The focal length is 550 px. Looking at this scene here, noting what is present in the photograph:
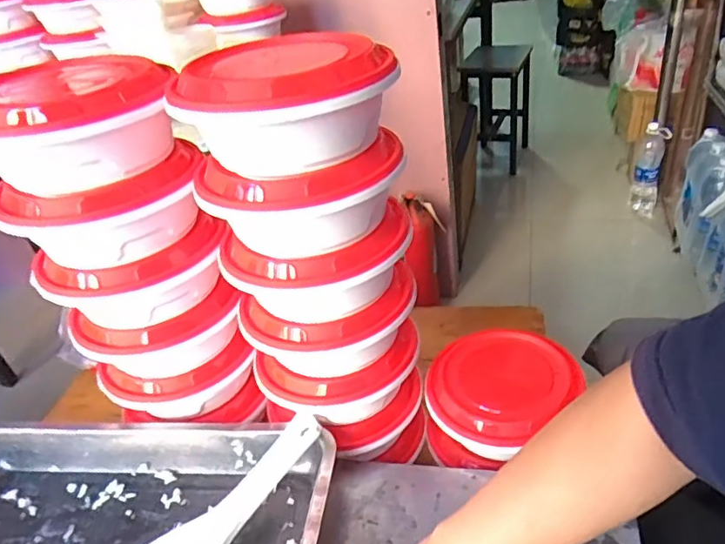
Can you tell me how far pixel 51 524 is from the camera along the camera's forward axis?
1.816ft

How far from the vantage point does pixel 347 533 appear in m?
0.50

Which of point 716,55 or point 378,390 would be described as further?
point 716,55

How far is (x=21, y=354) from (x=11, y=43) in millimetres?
834

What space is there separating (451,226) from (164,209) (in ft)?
3.64

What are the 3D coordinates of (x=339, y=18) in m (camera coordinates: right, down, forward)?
(-0.050, -0.638, 1.437)

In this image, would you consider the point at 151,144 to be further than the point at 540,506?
Yes

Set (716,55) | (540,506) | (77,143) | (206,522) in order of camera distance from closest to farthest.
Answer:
(540,506) < (77,143) < (206,522) < (716,55)

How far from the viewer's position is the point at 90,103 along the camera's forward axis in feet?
1.34

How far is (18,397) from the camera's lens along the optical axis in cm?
164.7

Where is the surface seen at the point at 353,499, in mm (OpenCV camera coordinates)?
(-6, 217, 523)

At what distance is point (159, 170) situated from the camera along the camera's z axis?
1.574 feet

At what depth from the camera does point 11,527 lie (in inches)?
21.94

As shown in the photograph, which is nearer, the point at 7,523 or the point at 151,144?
the point at 151,144

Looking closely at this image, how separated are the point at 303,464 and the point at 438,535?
0.20 m

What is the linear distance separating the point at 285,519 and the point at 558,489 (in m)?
0.28

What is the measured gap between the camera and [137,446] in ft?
1.90

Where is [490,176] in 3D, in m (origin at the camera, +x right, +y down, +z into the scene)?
(0.585, -0.429, 2.460)

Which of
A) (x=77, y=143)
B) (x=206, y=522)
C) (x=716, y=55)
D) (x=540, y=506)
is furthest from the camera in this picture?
(x=716, y=55)

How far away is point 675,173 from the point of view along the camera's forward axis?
181.5 centimetres

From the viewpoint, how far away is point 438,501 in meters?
0.51

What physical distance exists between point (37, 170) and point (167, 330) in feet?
0.56
